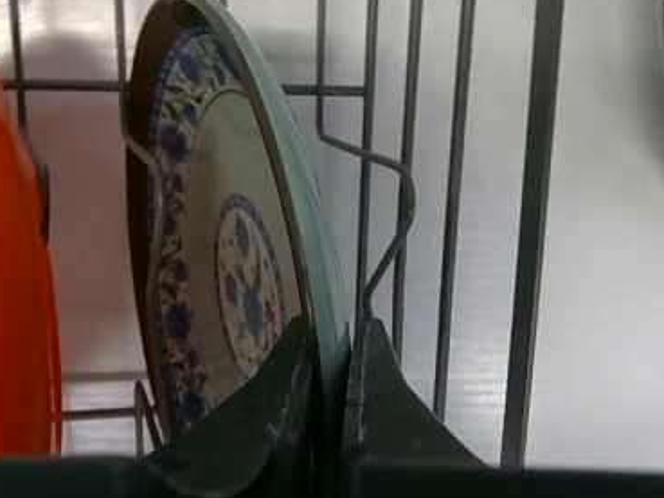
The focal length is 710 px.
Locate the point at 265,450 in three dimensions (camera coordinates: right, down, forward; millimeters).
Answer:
(-7, 23, 80)

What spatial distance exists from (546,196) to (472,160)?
0.109m

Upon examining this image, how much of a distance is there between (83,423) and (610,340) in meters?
0.205

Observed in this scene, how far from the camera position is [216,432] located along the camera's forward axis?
0.085m

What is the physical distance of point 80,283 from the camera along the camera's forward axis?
245 millimetres

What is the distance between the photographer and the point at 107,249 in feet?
0.800

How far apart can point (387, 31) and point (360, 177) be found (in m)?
0.051

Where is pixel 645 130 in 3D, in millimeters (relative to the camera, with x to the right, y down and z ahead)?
(121, -46, 266)

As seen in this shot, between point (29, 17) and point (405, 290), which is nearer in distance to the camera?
point (29, 17)

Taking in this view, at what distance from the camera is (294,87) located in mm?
240

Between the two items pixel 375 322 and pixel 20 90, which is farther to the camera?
pixel 20 90

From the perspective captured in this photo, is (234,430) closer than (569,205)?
Yes

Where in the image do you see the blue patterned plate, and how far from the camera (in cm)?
(225, 252), 18.7 cm

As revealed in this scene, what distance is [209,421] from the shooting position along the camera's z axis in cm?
9.0

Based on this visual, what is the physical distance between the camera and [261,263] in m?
0.170

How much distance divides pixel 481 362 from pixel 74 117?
0.172 m

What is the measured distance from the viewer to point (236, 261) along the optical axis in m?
0.182

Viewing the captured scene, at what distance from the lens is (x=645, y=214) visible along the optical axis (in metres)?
0.274
